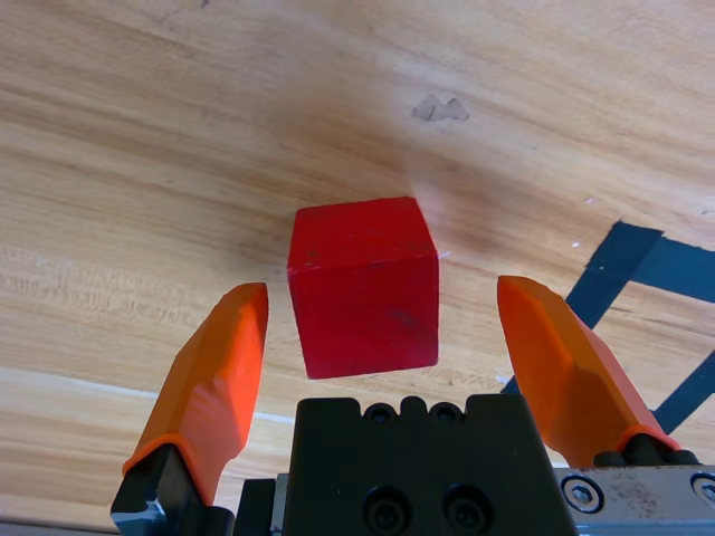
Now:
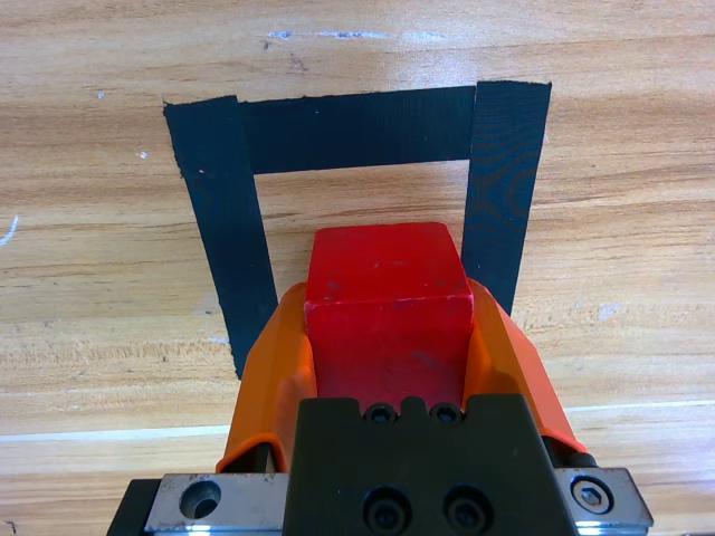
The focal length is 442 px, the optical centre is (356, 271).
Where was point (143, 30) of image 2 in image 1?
[647, 175]
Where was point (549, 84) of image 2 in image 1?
out of view
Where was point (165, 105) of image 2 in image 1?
[618, 221]
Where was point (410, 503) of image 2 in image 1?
on the gripper
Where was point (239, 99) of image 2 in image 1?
[662, 235]
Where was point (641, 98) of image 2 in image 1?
out of view
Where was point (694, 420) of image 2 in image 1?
out of view
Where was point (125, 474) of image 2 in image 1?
hidden
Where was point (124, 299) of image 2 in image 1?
[464, 332]
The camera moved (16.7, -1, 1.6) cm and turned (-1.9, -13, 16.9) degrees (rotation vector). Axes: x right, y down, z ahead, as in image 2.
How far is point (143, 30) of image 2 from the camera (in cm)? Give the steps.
Match in image 1: (647, 175)
Lens distortion: small
Corrected for the turn = (647, 175) rotated by (1.9, 13, -16.9) degrees = (767, 24)
Shift in x = 767 - 143 = 624 px
Pixels from centre = 767 - 356 = 411 px
Depth = (focal length × move right - pixels from centre × move ahead) / shift = (442 × 16.7 - 411 × 1.6) / 624 = (7381.4 - 657.6) / 624 = 6723.8 / 624 = 10.8 cm
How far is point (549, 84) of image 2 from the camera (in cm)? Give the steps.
Match in image 1: out of view, so can't triangulate
Estimated depth ≈ 11.4 cm
